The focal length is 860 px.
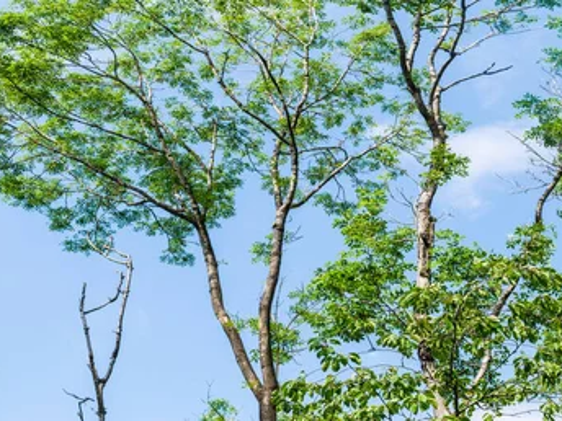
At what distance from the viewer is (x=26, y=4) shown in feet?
56.2

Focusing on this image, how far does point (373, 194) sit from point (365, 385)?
735 cm

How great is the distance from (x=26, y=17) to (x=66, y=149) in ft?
9.90

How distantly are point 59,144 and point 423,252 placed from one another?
27.8ft

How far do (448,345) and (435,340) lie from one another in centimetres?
24

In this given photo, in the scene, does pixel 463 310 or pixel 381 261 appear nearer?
pixel 463 310

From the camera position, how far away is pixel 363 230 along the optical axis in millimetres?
14597

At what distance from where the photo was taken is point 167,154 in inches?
717

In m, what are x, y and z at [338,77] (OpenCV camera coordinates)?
(1.27, -2.91, 18.86)

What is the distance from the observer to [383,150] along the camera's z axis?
19.2 meters

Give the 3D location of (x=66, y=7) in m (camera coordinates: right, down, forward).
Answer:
(-4.20, -3.98, 16.93)

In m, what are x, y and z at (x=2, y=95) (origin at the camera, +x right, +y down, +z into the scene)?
(-5.72, -2.37, 17.79)

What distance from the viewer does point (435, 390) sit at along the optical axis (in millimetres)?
8502

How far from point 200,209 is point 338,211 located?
3.49m

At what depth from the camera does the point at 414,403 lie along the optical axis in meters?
7.77

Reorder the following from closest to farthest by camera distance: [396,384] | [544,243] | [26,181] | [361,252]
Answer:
[396,384] < [544,243] < [361,252] < [26,181]

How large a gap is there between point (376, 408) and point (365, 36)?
11922 mm

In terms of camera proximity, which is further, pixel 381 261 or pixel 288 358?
pixel 288 358

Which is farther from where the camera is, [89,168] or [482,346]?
[89,168]

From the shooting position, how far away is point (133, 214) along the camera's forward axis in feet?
64.4

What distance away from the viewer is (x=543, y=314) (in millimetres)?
9450

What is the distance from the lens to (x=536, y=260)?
11.3 m

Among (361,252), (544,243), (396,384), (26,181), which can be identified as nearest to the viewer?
(396,384)
